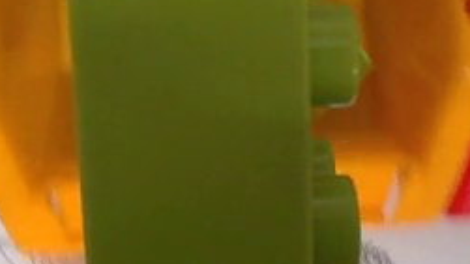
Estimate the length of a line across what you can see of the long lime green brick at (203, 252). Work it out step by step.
Physical size ≈ 2.4 cm
Edge pixels: (86, 260), (359, 242)
Size in pixels = sqrt((359 - 86)^2 + (260 - 242)^2) = 274 px
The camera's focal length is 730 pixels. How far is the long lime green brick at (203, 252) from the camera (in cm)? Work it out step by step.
Depth = focal length * physical size / size in pixels = 730 * 2.4 / 274 = 6.4 cm
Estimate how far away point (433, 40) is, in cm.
17.1
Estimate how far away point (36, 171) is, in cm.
18.9
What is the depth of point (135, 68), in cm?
5.7
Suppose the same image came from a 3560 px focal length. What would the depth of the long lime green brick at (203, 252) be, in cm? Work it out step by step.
Depth = focal length * physical size / size in pixels = 3560 * 2.4 / 274 = 31.2 cm
